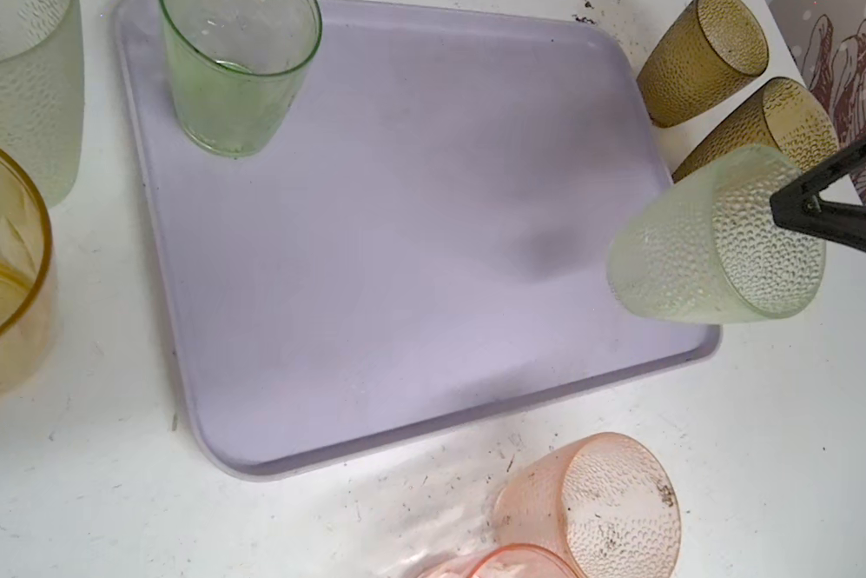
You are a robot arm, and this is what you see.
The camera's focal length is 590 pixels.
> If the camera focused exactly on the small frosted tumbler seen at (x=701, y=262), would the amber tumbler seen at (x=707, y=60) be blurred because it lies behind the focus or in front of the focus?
behind the focus
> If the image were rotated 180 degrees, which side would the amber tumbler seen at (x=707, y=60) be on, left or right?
left
